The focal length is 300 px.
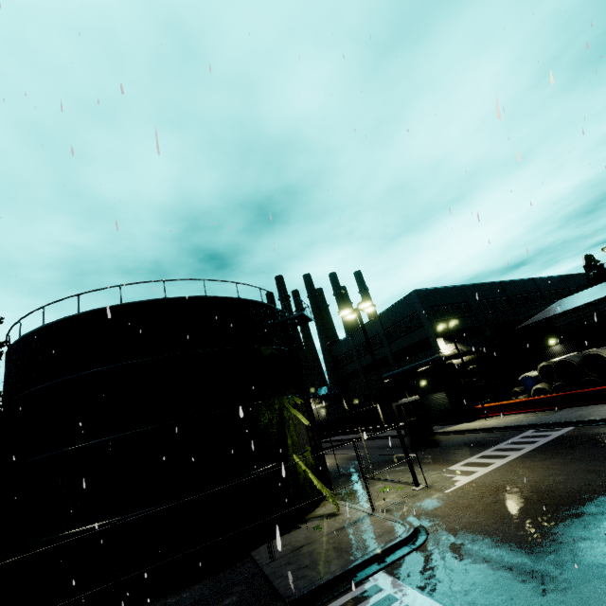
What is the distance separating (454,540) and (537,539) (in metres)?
2.36

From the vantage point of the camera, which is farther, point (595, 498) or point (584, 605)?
point (595, 498)

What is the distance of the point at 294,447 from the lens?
16.8 metres

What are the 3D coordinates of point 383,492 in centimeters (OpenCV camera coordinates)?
(429, 1018, 1625)

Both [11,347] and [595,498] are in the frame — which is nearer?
[595,498]

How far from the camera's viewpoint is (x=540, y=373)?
28.5 meters

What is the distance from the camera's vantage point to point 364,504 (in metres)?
15.3

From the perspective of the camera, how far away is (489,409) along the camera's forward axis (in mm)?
29812

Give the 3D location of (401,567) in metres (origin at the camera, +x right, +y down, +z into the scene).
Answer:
(2.97, 8.03, 9.20)

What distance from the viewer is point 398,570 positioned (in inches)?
358

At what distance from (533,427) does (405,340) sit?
17.7 m

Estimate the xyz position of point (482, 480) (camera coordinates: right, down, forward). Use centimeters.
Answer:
(853, 844, 1441)

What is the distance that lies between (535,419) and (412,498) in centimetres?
1505

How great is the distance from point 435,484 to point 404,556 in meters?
6.65

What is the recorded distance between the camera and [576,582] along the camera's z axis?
676cm

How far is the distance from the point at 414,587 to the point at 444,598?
3.14 ft

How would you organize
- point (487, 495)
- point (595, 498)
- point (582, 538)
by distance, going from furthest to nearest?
point (487, 495)
point (595, 498)
point (582, 538)

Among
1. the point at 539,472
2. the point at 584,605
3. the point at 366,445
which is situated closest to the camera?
the point at 584,605

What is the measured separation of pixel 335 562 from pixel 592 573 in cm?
675

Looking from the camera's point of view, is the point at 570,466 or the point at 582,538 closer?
the point at 582,538

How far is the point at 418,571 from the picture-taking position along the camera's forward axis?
8.77 metres

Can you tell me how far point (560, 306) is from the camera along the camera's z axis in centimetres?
3547

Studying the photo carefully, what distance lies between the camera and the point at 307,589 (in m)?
8.86
